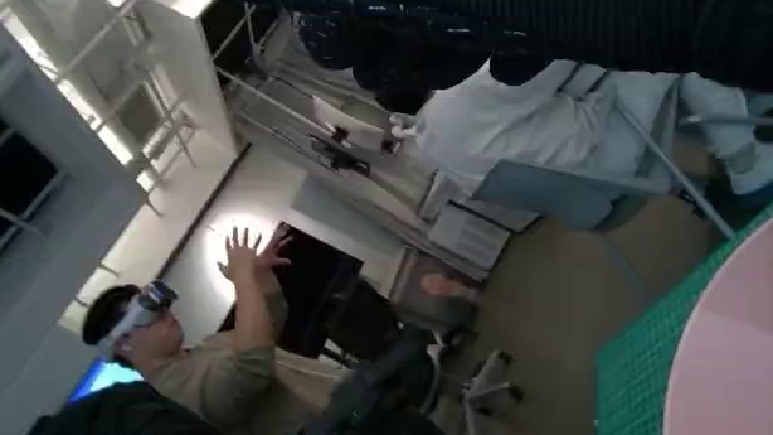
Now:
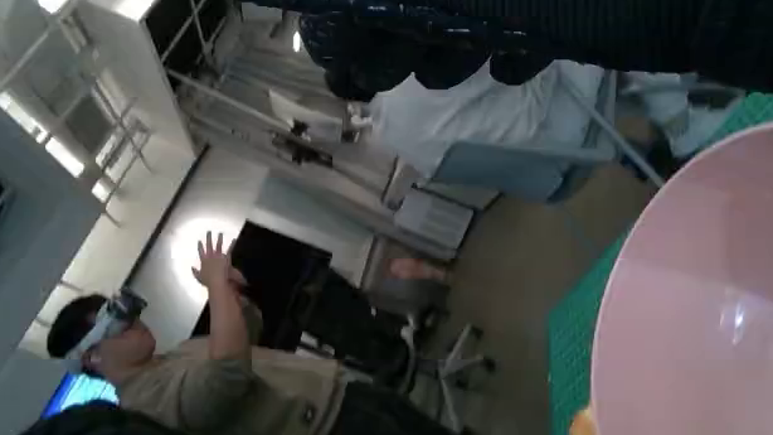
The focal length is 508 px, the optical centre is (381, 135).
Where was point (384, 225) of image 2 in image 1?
[417, 238]
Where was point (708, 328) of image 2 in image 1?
out of view
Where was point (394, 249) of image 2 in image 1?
[426, 263]
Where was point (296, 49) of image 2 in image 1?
hidden
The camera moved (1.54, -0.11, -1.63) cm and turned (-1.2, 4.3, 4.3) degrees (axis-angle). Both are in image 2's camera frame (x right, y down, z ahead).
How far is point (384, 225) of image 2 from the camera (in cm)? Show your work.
Same point in image 1: (417, 238)
Lens distortion: small
Corrected for the turn = (417, 238) rotated by (1.2, -4.3, -4.3) degrees = (386, 225)
Disparity in x = 386 - 384 = 2 px, too small to triangulate
Depth ≈ 423.7 cm
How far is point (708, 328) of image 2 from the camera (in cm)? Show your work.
Same point in image 1: out of view, so can't triangulate
Depth ≈ 31.0 cm
